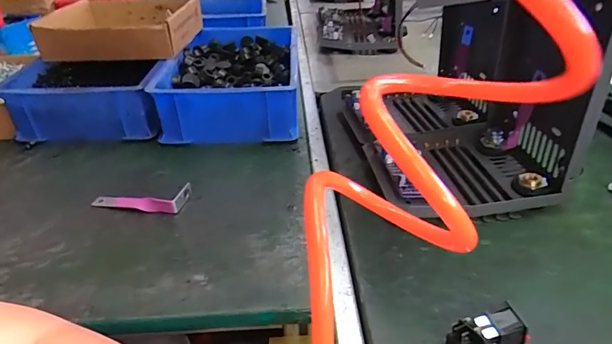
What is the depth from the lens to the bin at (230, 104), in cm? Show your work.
Opposite edges: (144, 89), (297, 89)
Actual span parallel to the image plane ≈ 25.0 cm
Span in pixels = 297 - 144 = 153 px
Focal length ≈ 410 px
Distance from the camera = focal length * actual span / span in pixels = 410 * 25.0 / 153 = 67.0 cm
